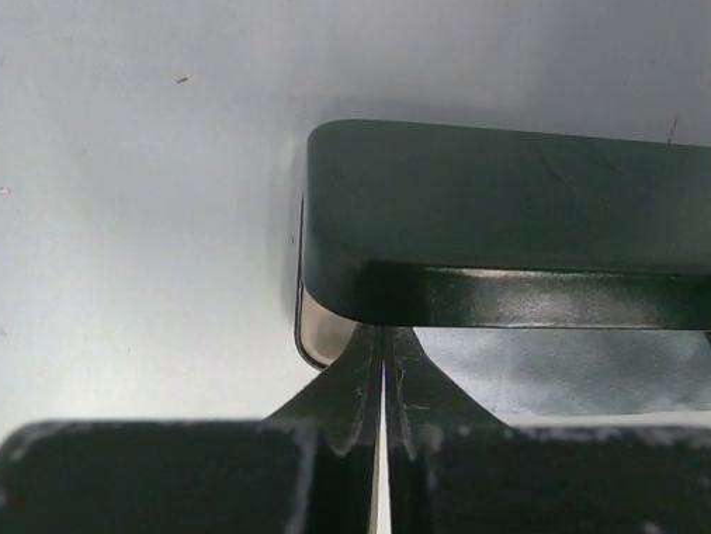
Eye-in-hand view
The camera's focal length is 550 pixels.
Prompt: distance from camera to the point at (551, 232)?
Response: 10.5 cm

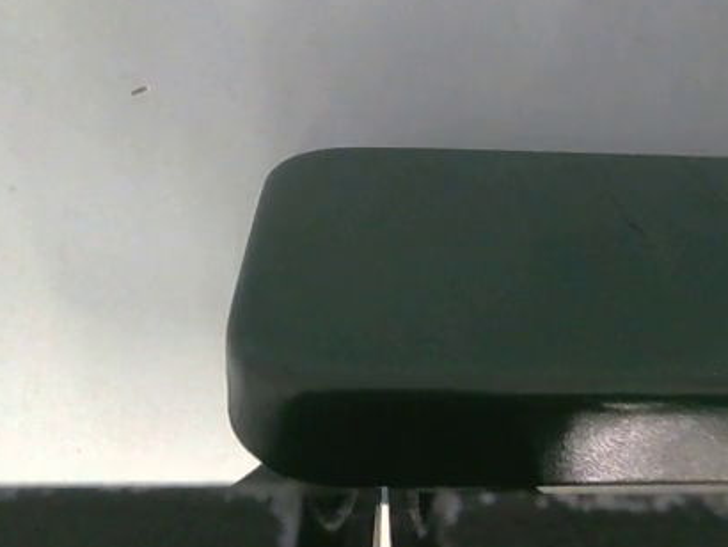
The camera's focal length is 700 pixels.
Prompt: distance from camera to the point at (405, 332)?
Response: 8.0 cm

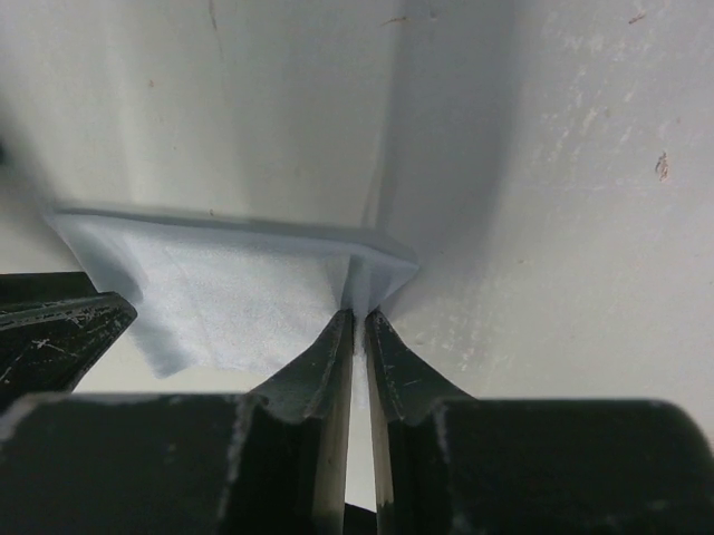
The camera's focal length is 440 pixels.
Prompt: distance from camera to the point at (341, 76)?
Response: 10.7 cm

